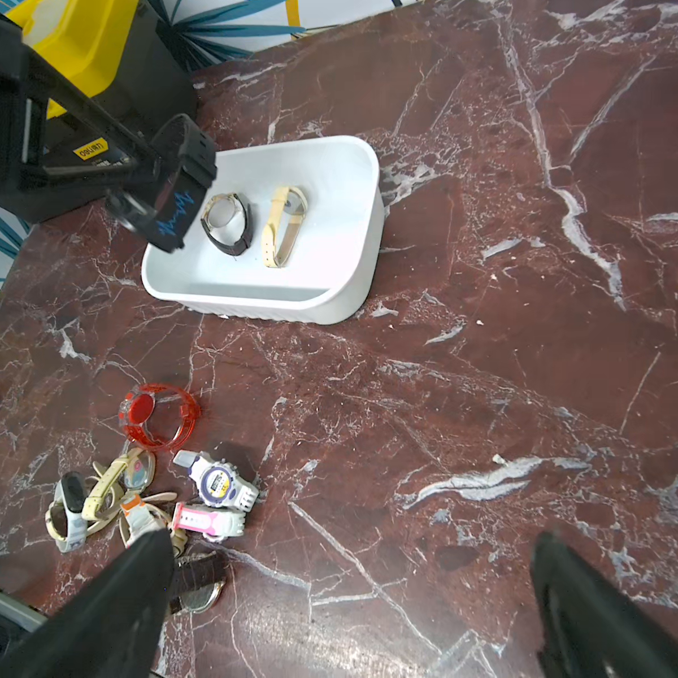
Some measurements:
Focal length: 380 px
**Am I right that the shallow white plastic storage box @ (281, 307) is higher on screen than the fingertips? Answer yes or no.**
yes

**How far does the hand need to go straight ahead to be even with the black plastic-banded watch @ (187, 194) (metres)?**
0.175 m

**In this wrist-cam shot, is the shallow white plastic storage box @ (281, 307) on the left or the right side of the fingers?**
left

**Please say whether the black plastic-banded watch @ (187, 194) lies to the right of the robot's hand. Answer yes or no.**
no

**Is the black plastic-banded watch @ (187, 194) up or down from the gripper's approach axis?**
up

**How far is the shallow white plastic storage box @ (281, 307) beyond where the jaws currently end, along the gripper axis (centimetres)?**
22.4 cm

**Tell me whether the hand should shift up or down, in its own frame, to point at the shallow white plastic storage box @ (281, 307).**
down

